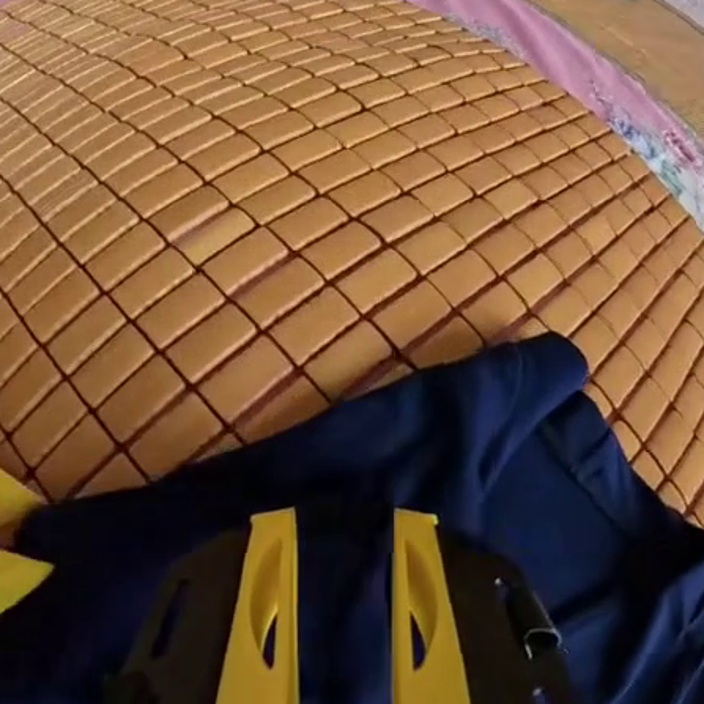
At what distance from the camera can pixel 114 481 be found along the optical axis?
17.9 cm

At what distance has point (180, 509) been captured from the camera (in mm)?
166

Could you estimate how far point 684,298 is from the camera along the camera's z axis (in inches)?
12.35

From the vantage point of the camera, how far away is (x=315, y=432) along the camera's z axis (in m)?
0.187
